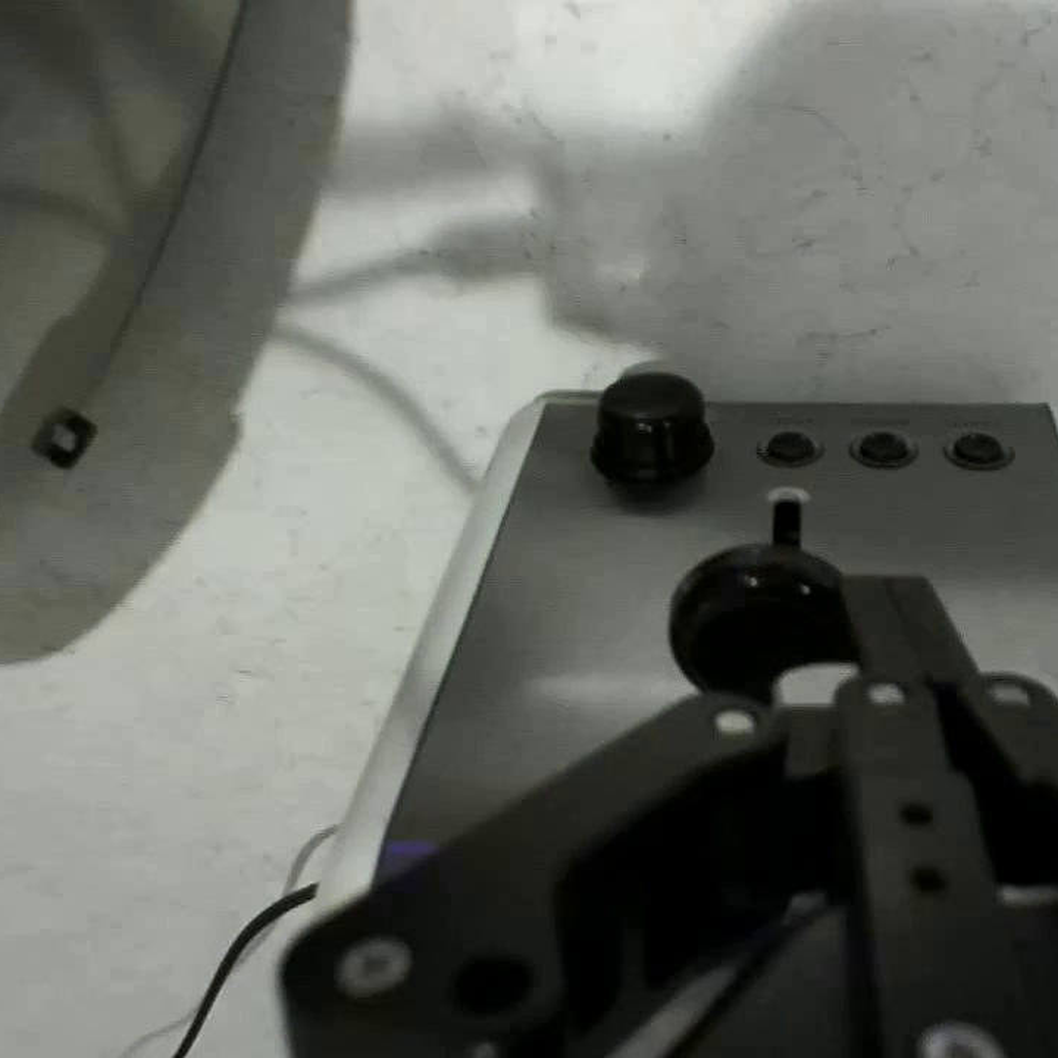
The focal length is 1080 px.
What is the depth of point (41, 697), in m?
0.420
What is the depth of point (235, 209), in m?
0.285
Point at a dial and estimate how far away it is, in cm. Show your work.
Pixel: (651, 428)
Opposite edges: (653, 372), (653, 488)
Size in the image = 488 - 372 = 116 px
True size ≈ 2.8 cm
Depth = focal length · true size / size in the image = 1080 · 2.8 / 116 = 26.1 cm
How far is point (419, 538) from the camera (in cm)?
35.1
